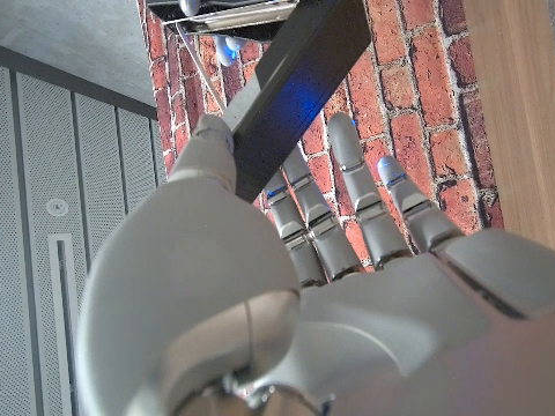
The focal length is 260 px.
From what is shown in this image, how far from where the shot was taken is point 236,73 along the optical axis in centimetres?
72.5

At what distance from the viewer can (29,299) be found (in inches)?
41.92

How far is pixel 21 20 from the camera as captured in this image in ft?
3.374

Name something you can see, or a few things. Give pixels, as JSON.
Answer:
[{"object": "dark bar", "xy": [290, 69]}]

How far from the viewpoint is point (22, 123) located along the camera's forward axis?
1139mm

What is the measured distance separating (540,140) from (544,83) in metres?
0.061

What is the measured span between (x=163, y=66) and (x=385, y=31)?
66.1 cm

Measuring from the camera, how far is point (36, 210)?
44.22 inches

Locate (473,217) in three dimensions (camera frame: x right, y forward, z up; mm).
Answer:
(377, 458, -17)

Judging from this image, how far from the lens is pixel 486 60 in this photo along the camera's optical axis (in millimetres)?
402

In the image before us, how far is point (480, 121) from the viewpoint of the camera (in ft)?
1.510

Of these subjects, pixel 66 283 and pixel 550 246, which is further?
pixel 66 283

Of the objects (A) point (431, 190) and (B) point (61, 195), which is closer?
(A) point (431, 190)

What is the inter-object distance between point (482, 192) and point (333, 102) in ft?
1.161

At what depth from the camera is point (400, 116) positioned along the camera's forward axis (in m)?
0.523

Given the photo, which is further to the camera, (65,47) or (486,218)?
(65,47)

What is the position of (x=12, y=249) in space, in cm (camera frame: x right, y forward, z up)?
(-97.3, 105.6, -14.2)

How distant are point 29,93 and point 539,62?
5.263 feet
